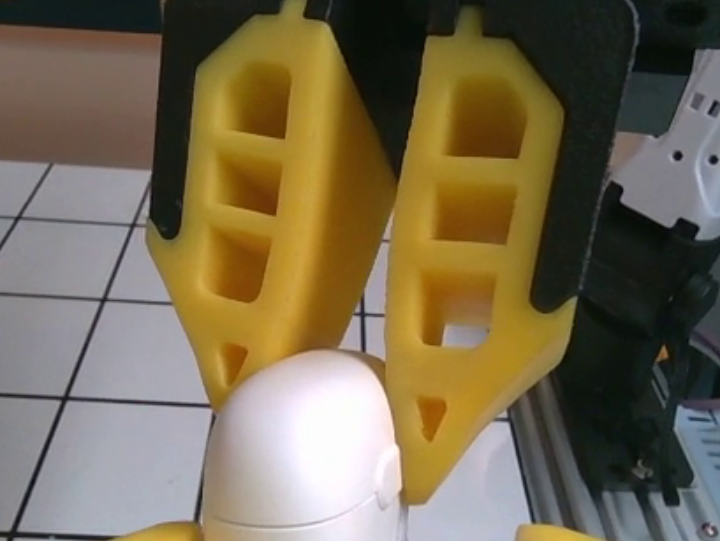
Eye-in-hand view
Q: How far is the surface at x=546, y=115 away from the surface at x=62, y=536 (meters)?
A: 0.383
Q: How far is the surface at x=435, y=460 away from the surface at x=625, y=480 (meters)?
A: 0.385
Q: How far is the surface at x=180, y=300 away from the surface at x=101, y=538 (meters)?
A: 0.330
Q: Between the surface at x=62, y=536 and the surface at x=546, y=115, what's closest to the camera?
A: surface at x=546, y=115
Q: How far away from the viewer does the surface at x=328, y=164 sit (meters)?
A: 0.101
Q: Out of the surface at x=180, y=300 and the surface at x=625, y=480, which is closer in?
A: surface at x=180, y=300
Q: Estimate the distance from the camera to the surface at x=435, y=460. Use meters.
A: 0.097
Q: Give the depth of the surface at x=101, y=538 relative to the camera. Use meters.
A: 0.378
